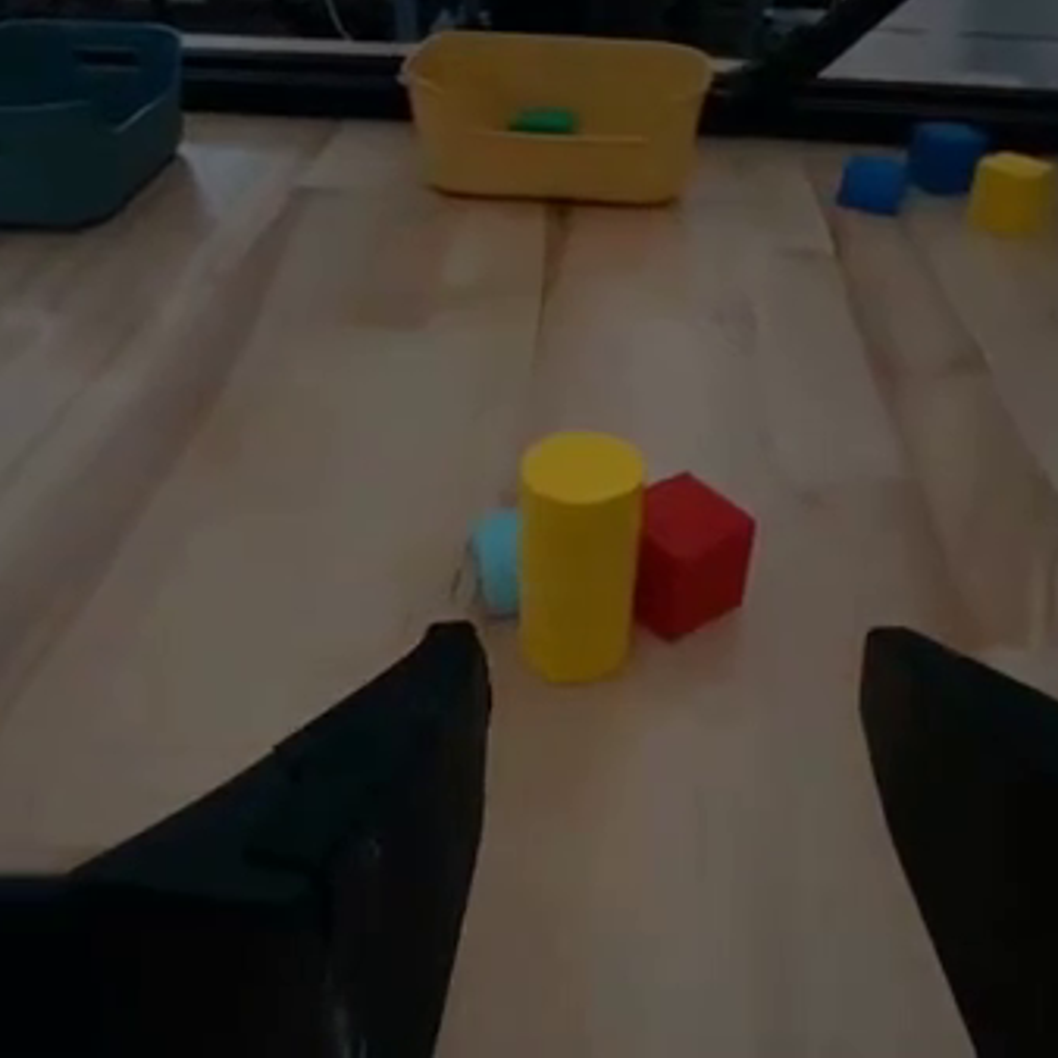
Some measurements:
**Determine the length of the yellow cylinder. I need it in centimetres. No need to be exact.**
6cm

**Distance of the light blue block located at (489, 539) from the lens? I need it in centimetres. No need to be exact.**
28cm

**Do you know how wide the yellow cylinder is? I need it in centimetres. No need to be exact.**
3cm

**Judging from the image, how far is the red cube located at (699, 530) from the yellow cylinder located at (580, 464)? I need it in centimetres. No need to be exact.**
5cm

